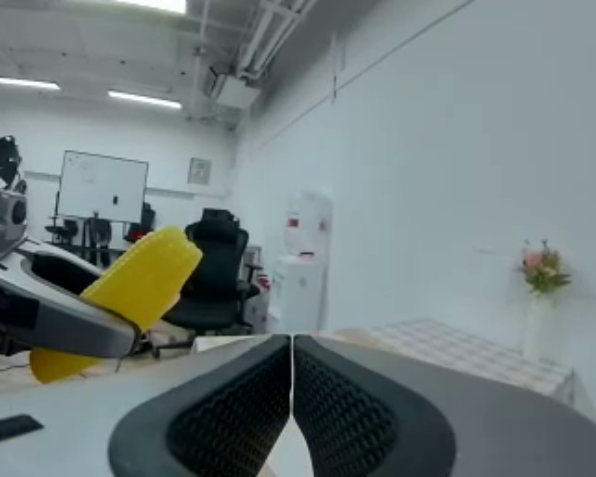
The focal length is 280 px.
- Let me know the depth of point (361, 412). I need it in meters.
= 0.078
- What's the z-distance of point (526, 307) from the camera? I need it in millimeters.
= 766
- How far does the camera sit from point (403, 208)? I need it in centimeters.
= 132.5
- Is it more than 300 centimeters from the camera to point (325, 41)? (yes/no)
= no
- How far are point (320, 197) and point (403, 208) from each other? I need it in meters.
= 0.749
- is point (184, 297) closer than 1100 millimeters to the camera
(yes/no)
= no
